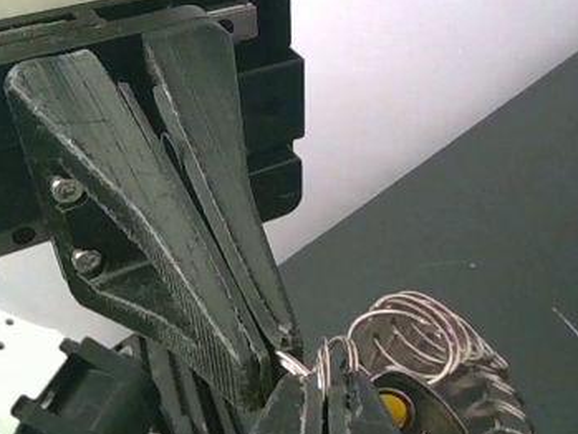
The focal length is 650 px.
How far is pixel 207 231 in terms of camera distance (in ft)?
0.38

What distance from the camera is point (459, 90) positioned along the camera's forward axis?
2.556 feet

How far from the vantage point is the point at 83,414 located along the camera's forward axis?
1.283 feet

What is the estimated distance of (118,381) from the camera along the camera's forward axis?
0.41 metres

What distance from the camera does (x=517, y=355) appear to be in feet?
1.41

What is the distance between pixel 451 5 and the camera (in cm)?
74.3

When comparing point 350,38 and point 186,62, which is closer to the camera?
point 186,62

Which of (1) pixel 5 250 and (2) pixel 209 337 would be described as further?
(1) pixel 5 250

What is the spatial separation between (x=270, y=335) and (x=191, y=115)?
0.05 m

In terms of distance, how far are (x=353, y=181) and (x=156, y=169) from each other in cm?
66.6

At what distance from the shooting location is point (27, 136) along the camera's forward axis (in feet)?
0.43

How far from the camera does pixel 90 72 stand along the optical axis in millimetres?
129

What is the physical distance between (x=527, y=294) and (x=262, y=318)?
0.41 m

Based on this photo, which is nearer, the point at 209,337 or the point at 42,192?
the point at 209,337

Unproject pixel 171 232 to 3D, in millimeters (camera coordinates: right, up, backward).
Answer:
(-20, -3, -114)

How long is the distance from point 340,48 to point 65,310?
0.42m

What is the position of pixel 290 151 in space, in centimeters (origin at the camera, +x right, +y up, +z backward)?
(0.1, 1.9, -18.7)
